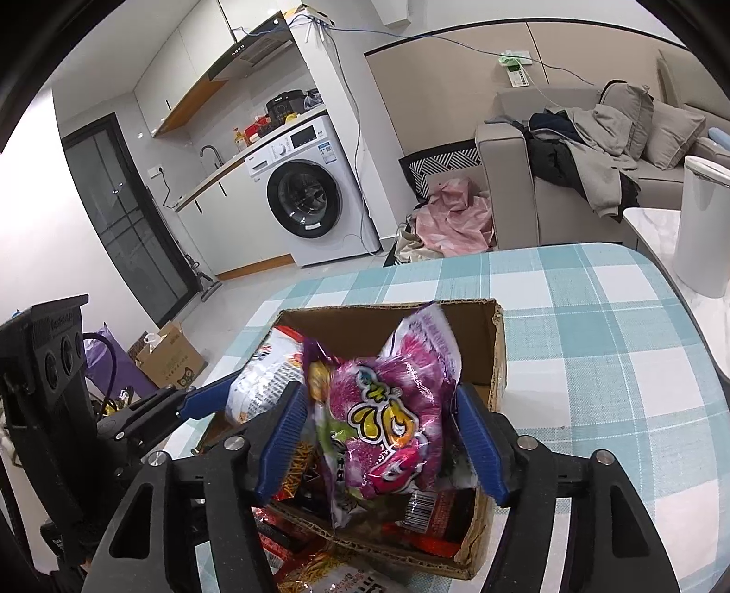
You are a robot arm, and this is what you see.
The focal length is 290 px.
depth of the surface at x=253, y=543
Give it in inches. 1.6 in
How far away does the surface at x=365, y=550 sit from the point where this was shot? Give it in inches. 3.3 in
Checking: how far is the surface at x=529, y=253 from my camera right now? Give it in inches. 15.0 in
How far is the surface at x=339, y=478 from me, looking through this camera? Give it in inches. 4.3 in
Can you see whether the surface at x=543, y=238 or the surface at x=303, y=244 is farther from the camera? the surface at x=303, y=244
Using depth, how far is the surface at x=339, y=478 from the surface at x=253, y=543? Give it in inches. 3.0 in
Need depth of the surface at x=516, y=180 from the camera. Give it in inches. 37.6 in
